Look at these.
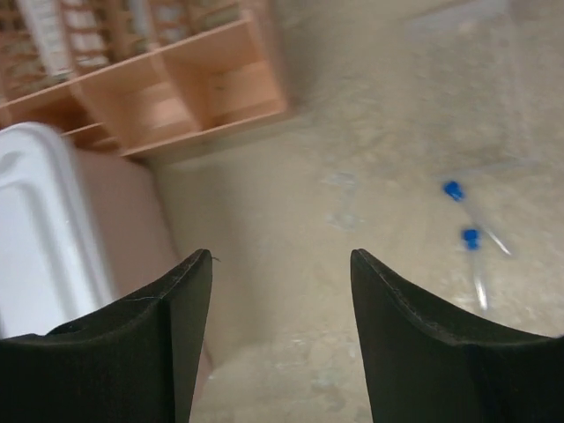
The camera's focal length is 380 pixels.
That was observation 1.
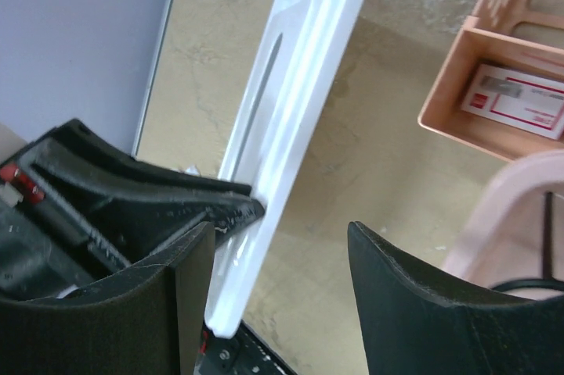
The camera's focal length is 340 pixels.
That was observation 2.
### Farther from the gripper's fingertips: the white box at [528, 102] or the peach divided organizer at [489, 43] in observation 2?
The white box

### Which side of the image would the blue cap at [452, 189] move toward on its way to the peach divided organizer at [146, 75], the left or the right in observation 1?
Left

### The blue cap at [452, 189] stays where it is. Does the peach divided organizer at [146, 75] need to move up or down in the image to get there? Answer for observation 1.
Down

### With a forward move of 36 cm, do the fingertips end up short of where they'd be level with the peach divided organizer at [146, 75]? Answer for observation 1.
No

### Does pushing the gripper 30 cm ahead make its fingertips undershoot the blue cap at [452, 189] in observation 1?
No

